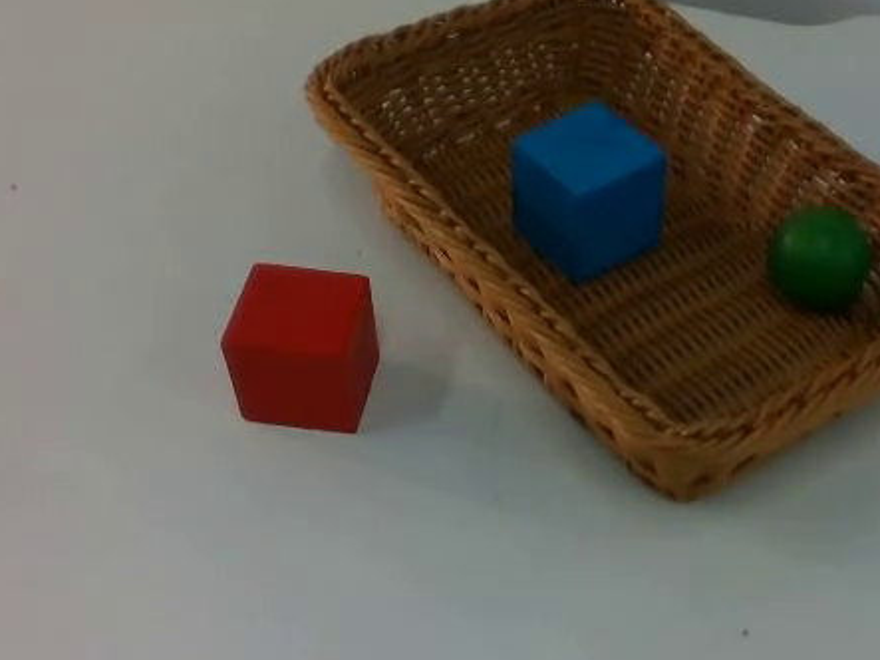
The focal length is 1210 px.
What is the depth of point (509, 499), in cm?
48.1
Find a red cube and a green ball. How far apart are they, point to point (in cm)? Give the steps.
Red cube: pixel (298, 340), depth ≈ 46.7 cm
Green ball: pixel (821, 251), depth ≈ 50.9 cm
Gap across the image ≈ 21.4 cm
Depth gap = 50.9 − 46.7 = 4.2 cm
Total distance = √(gap across the image² + depth gap²) = √(21.4² + 4.2²) = 21.8 cm
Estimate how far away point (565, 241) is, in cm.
52.8
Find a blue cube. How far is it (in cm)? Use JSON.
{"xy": [590, 175], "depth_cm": 51.2}
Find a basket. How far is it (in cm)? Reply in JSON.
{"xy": [678, 356], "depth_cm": 51.4}
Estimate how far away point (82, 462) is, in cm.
49.0
